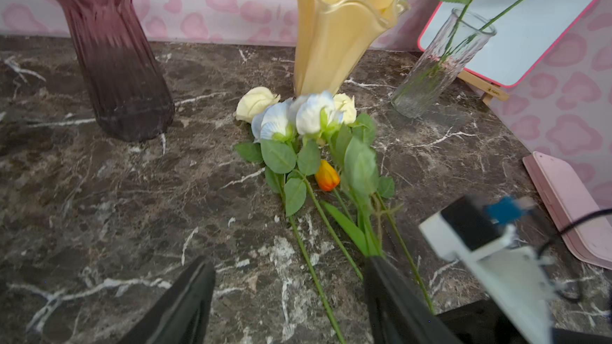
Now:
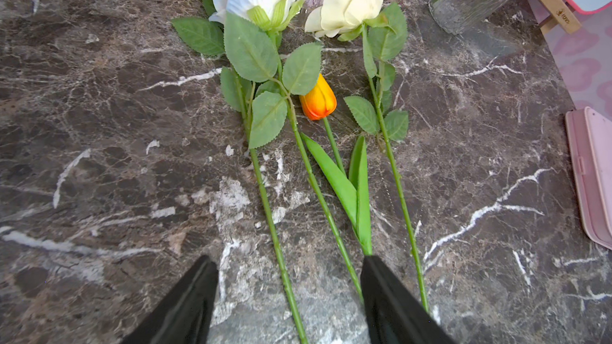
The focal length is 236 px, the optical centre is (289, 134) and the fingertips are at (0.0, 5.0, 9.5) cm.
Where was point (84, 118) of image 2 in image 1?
[193, 209]
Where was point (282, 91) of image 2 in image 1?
[300, 176]
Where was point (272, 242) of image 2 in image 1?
[313, 278]
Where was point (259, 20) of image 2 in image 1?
[280, 138]
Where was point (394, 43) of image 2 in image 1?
[370, 134]
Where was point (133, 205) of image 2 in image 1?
[224, 260]
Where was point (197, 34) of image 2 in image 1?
[248, 150]
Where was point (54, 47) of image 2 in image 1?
[174, 171]
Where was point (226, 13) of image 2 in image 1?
[261, 139]
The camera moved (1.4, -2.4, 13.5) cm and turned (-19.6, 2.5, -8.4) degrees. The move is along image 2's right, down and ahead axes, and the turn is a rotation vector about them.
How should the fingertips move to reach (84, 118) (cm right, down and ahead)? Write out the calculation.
Match in image 1: (193, 209)
Lens distortion: small
With the camera's turn undone = (193, 209) rotated by (19.6, -2.5, 8.4) degrees = (181, 112)
Parallax in x = 181 - 84 = 97 px
Pixels from centre = 181 - 289 = -108 px
Depth = (focal length × move right - pixels from centre × move ahead) / parallax = (236 × 1.4 - (-108) × 13.5) / 97 = (330.4 - (-1458)) / 97 = 1788.4 / 97 = 18.4 cm
Right of the camera = (x - centre x) × depth / focal length = (84 - 289) × 18.4 / 236 = -16.0 cm
Down from the camera = (y - centre y) × depth / focal length = (118 - 134) × 18.4 / 236 = -1.2 cm
From the fingertips = (right, down, depth) - fingertips = (-16.0, -1.2, 18.4) - (0.0, 5.0, 9.5) = (-16.0, -6.2, 8.9) cm
Would the fingertips close on that exact spot? no
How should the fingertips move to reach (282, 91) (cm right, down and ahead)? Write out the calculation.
Match in image 1: (300, 176)
Lens distortion: small, but non-square pixels can throw off triangulation
Estimated depth ≈ 21.2 cm
Right of the camera ≈ -0.6 cm
Down from the camera ≈ -3.6 cm
From the fingertips = (right, down, depth) - fingertips = (-0.6, -3.6, 21.2) - (0.0, 5.0, 9.5) = (-0.6, -8.6, 11.7) cm
Would the fingertips close on that exact spot? no
